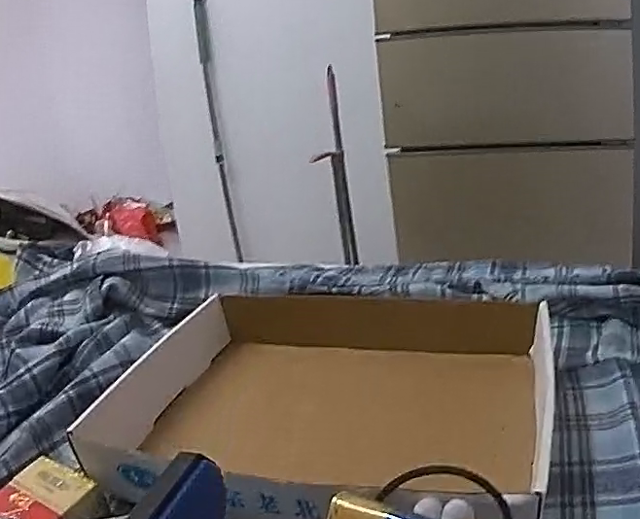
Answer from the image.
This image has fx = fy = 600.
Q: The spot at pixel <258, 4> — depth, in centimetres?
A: 176.1
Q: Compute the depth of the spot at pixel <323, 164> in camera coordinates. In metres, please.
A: 1.863
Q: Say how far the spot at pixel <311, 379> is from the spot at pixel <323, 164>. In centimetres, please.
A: 151.6
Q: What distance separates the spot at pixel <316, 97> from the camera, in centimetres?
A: 180.0
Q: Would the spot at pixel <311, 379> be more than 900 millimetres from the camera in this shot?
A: No
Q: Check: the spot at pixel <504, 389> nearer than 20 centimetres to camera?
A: No
